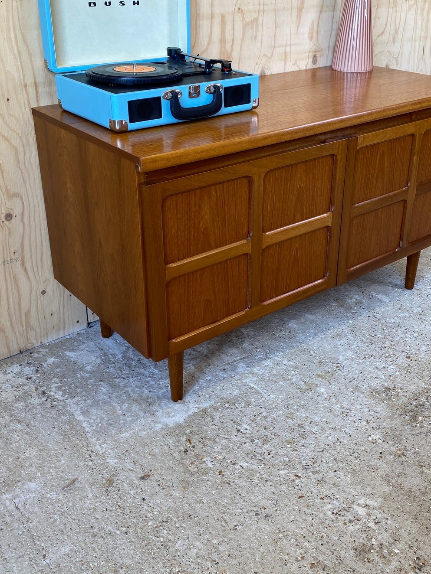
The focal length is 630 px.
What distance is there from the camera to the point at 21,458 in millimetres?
1659

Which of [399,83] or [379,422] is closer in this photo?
[379,422]

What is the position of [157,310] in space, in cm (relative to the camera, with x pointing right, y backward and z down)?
(-14, -158, 6)

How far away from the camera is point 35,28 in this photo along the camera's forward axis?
170 cm

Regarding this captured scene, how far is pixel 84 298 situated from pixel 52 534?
26.2 inches

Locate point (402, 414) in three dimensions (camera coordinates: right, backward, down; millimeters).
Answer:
(531, -1787, 361)

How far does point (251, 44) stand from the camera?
2154 millimetres

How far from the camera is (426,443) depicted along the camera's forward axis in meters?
1.69

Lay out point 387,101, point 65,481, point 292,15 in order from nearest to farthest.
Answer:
point 65,481 < point 387,101 < point 292,15

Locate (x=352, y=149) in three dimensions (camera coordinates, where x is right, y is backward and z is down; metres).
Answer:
(0.40, -1.80, -0.40)

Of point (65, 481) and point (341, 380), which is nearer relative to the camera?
point (65, 481)

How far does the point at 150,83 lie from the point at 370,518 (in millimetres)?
1166

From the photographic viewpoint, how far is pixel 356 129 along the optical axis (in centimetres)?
178

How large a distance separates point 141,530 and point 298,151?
3.31 feet

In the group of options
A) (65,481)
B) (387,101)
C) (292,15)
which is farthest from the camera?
(292,15)

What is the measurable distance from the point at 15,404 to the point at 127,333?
1.38ft

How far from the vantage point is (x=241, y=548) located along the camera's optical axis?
1.42m

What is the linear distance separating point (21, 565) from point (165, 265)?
2.35ft

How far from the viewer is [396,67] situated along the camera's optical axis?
2.68 meters

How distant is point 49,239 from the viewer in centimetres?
197

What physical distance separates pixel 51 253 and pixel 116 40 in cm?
68

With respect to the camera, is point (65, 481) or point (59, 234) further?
point (59, 234)

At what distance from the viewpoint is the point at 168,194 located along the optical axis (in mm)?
1451
